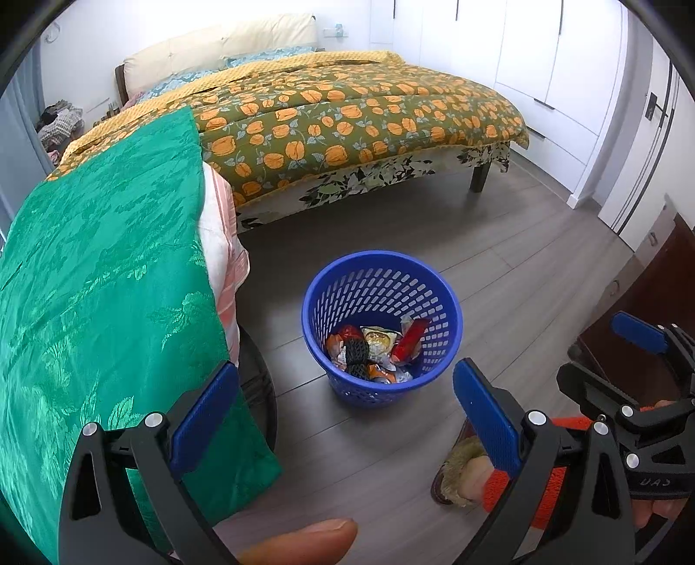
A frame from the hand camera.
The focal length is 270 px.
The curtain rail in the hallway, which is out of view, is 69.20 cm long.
[request] I need to know: is the blue basket near 447,304 nearer the camera than the bed near 347,113 is? Format: JSON
[reply] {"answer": true}
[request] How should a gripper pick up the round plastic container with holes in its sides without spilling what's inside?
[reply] Grip it firmly by the rim and lift it slowly, keeping it upright.
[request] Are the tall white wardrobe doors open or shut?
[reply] The tall white wardrobe doors are shut.
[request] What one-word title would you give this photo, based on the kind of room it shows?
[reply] Bedroom
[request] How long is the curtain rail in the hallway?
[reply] The curtain rail in the hallway is 69.20 cm long.
